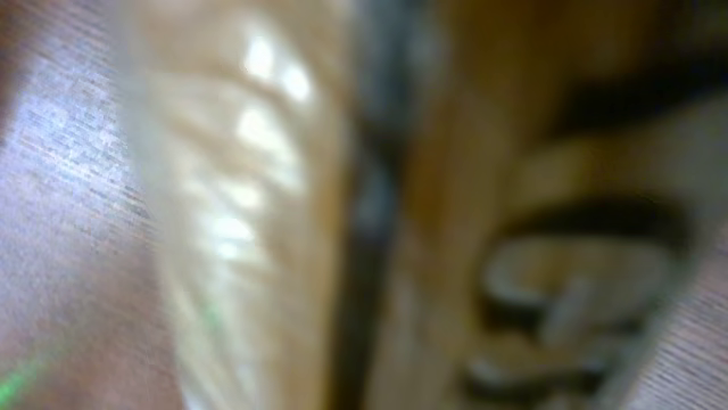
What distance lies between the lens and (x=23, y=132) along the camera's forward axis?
0.109 m

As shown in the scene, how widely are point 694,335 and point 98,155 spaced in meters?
0.168

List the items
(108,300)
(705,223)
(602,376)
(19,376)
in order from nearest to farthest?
(705,223), (602,376), (108,300), (19,376)

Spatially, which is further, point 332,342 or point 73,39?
point 332,342

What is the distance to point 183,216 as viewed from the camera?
0.110 m

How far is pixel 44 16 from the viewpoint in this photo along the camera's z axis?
9.3cm

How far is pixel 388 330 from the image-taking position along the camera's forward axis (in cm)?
11.2

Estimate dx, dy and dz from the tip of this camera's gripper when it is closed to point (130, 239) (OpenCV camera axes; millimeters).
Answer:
(-74, -23, 23)

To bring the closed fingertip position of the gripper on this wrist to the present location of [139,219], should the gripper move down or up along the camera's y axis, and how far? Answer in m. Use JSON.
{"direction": "up", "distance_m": 0.030}

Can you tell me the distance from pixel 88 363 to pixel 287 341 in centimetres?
9.6

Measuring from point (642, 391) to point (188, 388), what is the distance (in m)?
0.154

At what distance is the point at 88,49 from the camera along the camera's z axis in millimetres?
94

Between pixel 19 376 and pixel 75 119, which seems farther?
pixel 19 376

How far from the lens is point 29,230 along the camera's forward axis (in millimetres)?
126

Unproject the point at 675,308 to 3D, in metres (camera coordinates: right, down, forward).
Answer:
(0.077, 0.026, 0.090)

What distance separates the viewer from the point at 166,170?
0.343ft

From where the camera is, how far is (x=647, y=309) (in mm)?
92

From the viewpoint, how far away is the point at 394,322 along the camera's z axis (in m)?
0.111

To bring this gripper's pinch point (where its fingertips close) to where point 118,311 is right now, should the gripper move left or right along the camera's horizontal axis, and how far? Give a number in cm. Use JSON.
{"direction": "left", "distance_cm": 8.8}

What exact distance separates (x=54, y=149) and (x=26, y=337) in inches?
3.83

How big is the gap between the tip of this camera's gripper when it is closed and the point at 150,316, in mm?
84

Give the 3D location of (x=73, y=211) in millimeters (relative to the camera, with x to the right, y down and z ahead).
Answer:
(-93, 2, 118)

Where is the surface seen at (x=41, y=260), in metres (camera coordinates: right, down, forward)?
(-0.114, 0.020, 0.131)

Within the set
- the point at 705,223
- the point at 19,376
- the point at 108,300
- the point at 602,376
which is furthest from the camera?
the point at 19,376

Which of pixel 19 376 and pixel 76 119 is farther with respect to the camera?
pixel 19 376

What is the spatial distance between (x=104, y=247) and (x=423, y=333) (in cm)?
10.8

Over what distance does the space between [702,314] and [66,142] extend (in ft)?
0.579
